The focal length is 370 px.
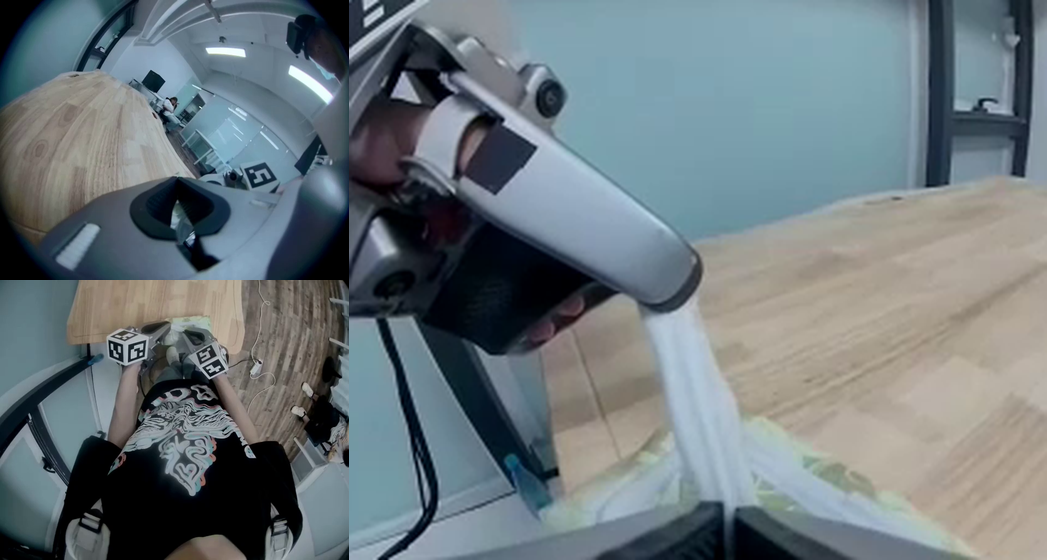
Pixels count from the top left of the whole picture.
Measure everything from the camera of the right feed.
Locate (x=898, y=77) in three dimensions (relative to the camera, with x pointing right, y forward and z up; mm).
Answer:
(727, 1216, 770)

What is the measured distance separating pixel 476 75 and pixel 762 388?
0.794 feet

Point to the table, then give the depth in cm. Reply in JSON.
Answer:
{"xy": [1036, 347], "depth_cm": 24.2}

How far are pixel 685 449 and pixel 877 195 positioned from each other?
0.856 metres

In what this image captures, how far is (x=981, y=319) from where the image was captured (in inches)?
11.52

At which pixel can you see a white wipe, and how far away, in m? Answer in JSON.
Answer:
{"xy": [703, 400], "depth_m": 0.118}

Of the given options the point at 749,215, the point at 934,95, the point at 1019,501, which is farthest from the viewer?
the point at 934,95

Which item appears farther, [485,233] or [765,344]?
[765,344]

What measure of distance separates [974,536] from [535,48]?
1021 millimetres

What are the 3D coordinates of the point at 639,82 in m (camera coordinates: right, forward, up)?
(-0.146, 0.870, 0.483)

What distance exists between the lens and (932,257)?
1.437ft

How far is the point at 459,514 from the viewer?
964mm

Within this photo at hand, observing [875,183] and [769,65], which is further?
[875,183]

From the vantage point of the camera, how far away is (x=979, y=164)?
161.2cm

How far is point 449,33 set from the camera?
0.374 ft

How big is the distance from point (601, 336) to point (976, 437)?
1.076 feet

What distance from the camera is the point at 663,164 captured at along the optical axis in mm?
961

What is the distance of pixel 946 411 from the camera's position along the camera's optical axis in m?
0.203

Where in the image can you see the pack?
[843, 494]

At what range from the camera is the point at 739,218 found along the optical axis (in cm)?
111.0
